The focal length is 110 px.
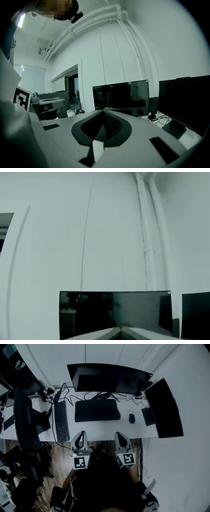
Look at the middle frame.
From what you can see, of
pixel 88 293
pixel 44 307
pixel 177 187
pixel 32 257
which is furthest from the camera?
pixel 177 187

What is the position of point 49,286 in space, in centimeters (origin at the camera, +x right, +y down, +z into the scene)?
(-35.4, 18.3, 65.9)

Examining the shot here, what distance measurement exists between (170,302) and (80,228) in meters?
0.824

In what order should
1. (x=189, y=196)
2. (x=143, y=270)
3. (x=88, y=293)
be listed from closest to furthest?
(x=88, y=293) → (x=143, y=270) → (x=189, y=196)

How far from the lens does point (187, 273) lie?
90.5cm

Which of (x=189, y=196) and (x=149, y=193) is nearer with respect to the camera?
(x=189, y=196)

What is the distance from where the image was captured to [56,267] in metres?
0.715

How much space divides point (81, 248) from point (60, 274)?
0.235 m

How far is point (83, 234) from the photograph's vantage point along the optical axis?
0.853 metres

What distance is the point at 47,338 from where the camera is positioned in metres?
0.536

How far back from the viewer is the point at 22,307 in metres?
0.569

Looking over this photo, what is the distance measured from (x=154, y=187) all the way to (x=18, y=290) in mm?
1782

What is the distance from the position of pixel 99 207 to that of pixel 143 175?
0.919 metres

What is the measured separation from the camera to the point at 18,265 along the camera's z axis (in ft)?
2.145

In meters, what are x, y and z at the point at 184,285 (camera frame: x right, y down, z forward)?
(0.786, 0.269, 0.903)

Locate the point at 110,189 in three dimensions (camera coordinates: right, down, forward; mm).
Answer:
(40, -710, 1122)

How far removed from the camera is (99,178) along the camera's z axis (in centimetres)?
114.4

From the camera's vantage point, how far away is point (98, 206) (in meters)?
0.989

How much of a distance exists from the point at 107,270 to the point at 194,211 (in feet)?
3.616

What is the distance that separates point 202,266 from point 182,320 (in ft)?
1.754

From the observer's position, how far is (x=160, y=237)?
41.94 inches

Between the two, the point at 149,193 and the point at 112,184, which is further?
the point at 149,193

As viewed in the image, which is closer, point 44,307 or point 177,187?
point 44,307
